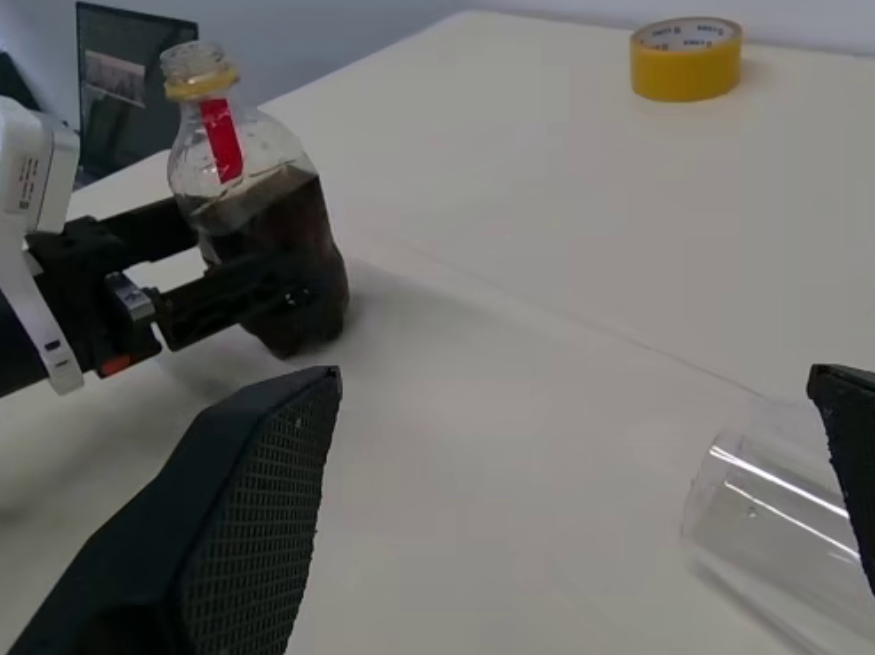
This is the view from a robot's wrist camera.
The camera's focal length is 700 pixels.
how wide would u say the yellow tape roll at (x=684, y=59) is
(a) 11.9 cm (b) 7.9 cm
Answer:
b
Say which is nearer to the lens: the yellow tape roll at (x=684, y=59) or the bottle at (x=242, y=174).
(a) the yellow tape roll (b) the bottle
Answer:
b
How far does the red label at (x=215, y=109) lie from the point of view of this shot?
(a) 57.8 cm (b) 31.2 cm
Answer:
b
